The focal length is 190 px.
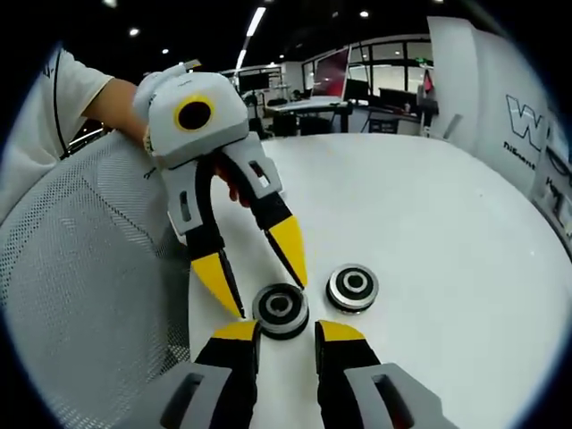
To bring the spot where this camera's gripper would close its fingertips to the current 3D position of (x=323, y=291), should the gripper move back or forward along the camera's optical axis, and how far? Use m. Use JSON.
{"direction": "forward", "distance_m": 0.033}

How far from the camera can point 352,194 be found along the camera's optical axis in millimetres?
278

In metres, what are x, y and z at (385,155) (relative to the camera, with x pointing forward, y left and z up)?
(0.428, -0.258, 0.193)

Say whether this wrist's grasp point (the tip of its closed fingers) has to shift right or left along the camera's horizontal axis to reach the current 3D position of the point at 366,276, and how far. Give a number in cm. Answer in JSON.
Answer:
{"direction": "right", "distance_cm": 6.2}

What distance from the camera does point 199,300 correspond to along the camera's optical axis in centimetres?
15.6

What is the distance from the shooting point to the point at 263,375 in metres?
0.105

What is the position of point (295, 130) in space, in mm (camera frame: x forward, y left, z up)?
(3164, -132, 1783)

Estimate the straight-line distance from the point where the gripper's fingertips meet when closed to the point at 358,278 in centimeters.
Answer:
6.0

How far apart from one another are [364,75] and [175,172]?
4.448 metres

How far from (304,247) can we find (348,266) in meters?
0.059

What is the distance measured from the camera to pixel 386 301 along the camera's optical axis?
0.142 m

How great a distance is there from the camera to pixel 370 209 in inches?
9.66

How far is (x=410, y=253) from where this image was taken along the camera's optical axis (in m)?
0.180

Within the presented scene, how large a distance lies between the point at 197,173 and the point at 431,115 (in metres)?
2.645

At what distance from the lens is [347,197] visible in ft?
0.895

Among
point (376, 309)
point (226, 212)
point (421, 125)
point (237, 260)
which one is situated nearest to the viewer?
point (376, 309)

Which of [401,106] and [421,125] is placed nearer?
[421,125]

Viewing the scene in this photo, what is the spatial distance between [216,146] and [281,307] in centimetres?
13.5

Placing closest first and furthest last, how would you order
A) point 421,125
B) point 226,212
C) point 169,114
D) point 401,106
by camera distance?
point 169,114 < point 226,212 < point 421,125 < point 401,106

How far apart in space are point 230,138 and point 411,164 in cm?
44.1

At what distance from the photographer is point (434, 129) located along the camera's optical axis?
151.7 centimetres

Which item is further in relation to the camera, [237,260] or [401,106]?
[401,106]

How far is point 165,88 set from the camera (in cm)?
8.4

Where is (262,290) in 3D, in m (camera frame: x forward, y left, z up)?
(0.143, 0.021, -0.050)

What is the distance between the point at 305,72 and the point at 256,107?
246.3cm

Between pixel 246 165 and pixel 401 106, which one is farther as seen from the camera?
pixel 401 106

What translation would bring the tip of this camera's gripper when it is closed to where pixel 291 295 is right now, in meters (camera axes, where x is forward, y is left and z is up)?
(0.012, 0.001, 0.010)
